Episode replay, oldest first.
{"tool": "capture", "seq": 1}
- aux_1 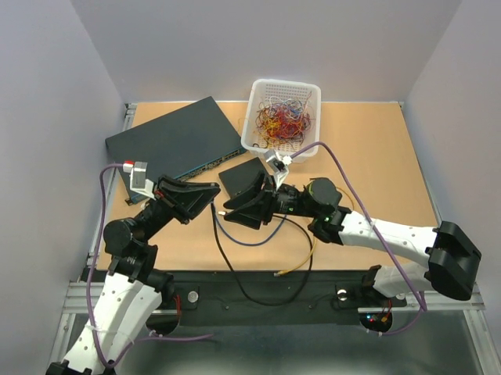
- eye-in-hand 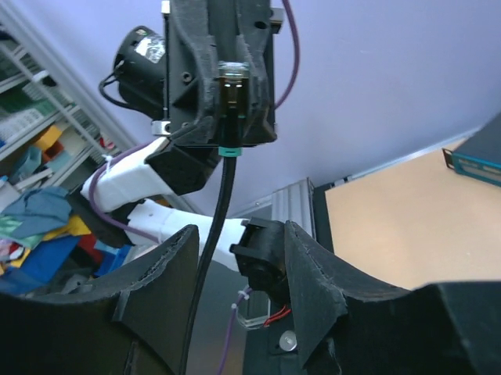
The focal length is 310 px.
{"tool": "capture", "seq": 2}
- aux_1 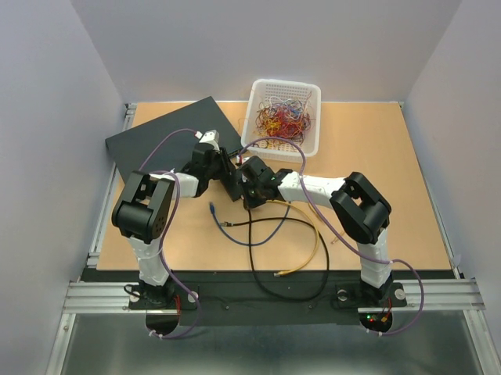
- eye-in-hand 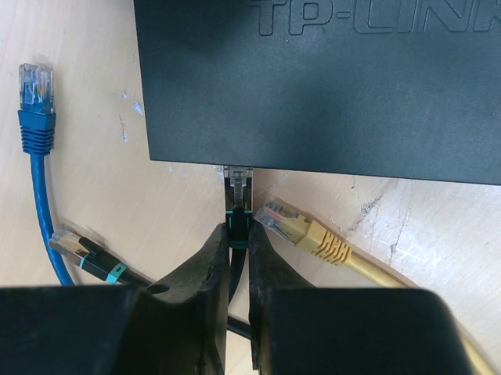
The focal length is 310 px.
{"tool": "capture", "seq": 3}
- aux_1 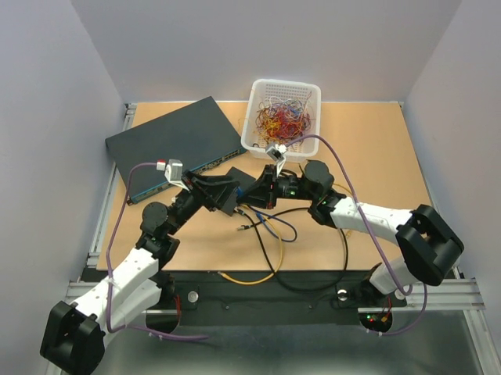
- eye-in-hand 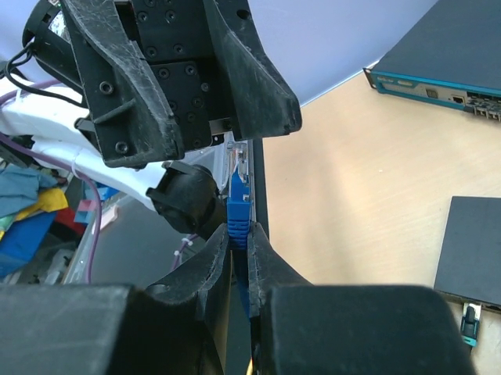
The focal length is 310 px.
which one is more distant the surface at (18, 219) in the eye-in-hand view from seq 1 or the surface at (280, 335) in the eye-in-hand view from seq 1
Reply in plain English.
My answer is the surface at (18, 219) in the eye-in-hand view from seq 1.
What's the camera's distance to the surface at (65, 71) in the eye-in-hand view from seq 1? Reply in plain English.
The camera is 0.590 m from the surface at (65, 71) in the eye-in-hand view from seq 1.
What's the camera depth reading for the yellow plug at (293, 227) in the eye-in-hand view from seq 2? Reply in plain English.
About 0.131 m.
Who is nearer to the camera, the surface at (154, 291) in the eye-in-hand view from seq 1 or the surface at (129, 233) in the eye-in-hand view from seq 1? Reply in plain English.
It's the surface at (154, 291) in the eye-in-hand view from seq 1.
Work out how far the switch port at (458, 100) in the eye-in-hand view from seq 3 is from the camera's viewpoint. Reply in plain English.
0.369 m.
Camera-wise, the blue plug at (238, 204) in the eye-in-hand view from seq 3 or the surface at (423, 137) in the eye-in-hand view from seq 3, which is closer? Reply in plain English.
The blue plug at (238, 204) in the eye-in-hand view from seq 3 is nearer.
